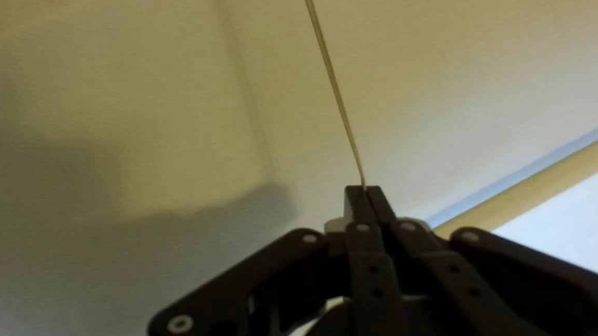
**Question:** So how much further back is the point at (126, 328) than the point at (429, 244), then? Answer in cm. Answer in JSON.
**Answer:** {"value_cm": 9.5}

**Question:** So how much further back is the point at (395, 112) than the point at (399, 220), then? Answer in cm. Answer in JSON.
**Answer:** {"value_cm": 9.4}

**Question:** Determine whether the point at (350, 35) is located at a distance greater than 8.4 cm from the camera. Answer in JSON.
**Answer:** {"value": true}

**Question:** How far from the camera would you say the point at (189, 306) is? Answer in cm. Answer in JSON.
**Answer:** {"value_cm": 9.0}

